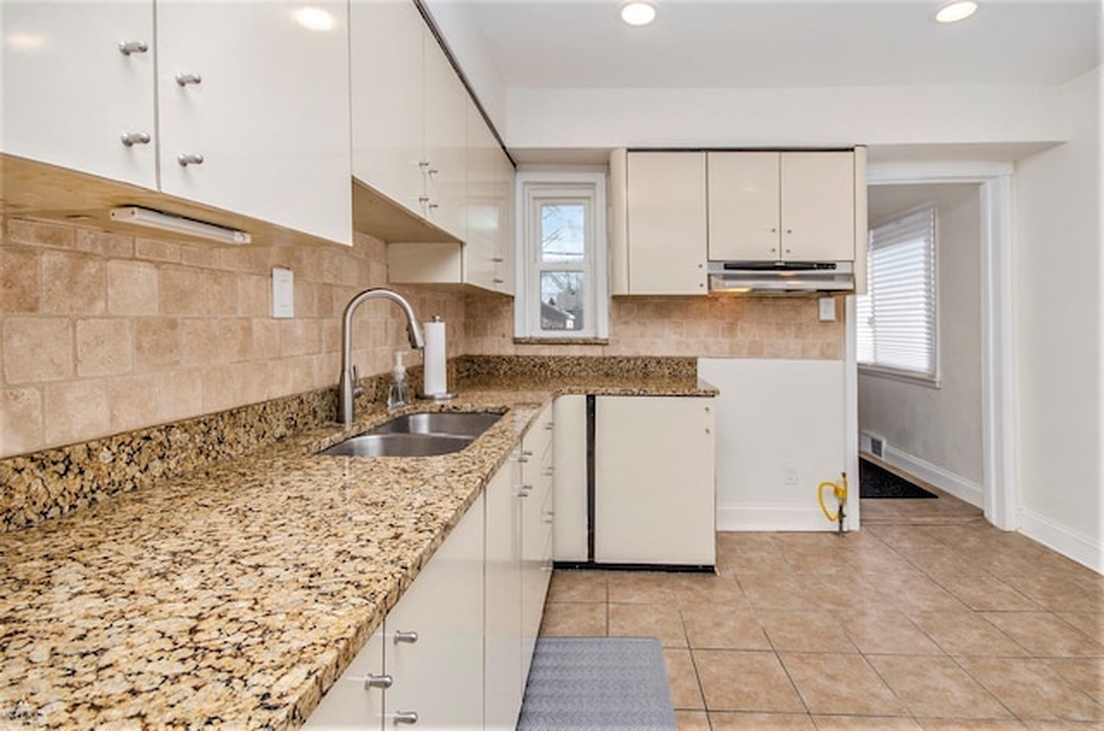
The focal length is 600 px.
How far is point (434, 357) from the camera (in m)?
2.465
